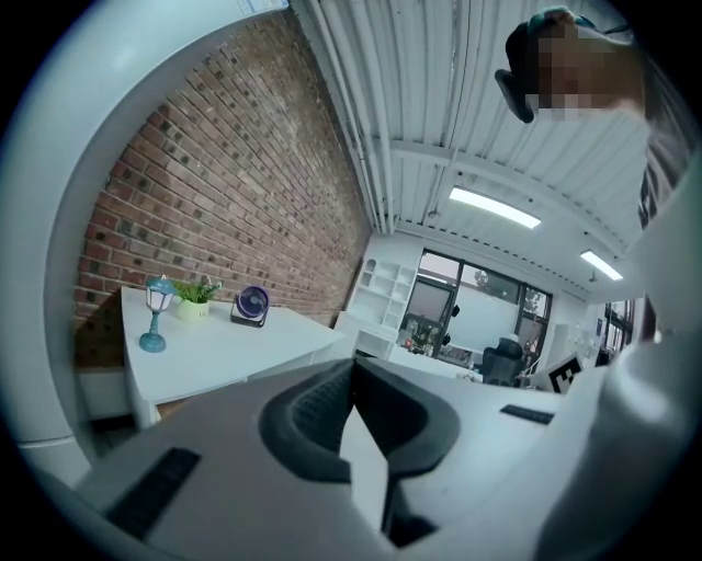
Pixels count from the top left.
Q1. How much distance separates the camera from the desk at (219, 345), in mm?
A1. 436 millimetres from the camera.

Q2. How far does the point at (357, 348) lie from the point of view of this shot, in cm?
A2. I'd say 306.1 centimetres.

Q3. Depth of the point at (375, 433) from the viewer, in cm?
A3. About 7.2 centimetres.

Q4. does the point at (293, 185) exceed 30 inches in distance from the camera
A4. Yes.

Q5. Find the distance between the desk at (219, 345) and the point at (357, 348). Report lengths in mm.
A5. Somewhere around 2902 millimetres.

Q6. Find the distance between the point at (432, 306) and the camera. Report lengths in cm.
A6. I'd say 323.9 centimetres.

